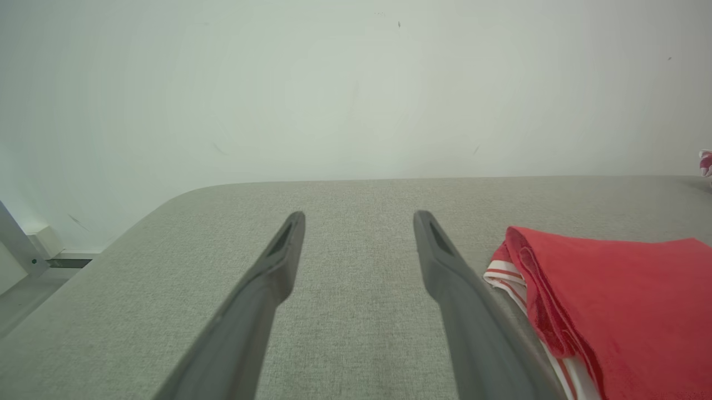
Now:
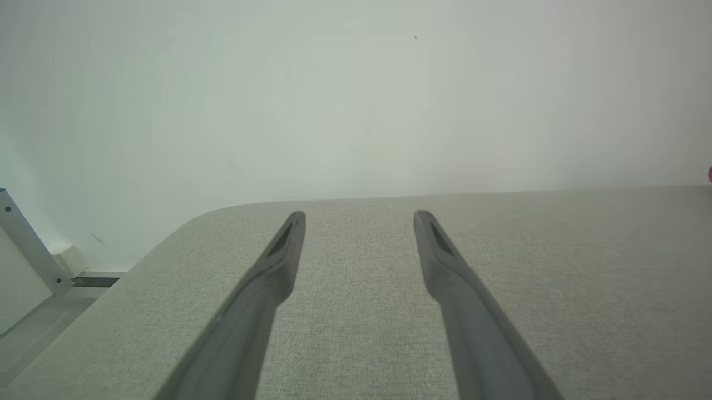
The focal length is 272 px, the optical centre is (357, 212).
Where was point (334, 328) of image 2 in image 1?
[317, 299]
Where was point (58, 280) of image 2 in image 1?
[33, 260]
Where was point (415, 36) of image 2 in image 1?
[405, 28]
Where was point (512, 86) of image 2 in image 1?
[496, 82]
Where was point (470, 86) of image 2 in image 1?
[456, 80]
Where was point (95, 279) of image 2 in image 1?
[71, 260]
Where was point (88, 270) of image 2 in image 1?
[64, 251]
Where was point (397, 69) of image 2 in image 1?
[387, 59]
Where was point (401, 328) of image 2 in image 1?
[381, 299]
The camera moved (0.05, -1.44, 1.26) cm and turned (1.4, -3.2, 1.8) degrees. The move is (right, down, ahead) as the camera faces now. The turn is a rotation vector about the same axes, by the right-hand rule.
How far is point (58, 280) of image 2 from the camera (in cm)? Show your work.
In image 1: (33, 260)
Lens distortion: too large to triangulate
Estimated depth ≈ 68.5 cm
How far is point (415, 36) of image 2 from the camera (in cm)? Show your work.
In image 1: (405, 28)
Lens distortion: small
Corrected for the turn = (405, 28) rotated by (-1.4, 3.2, -1.8) degrees = (414, 34)
Disparity in y = 34 - 36 = -2 px, too small to triangulate
Estimated depth ≈ 49.1 cm
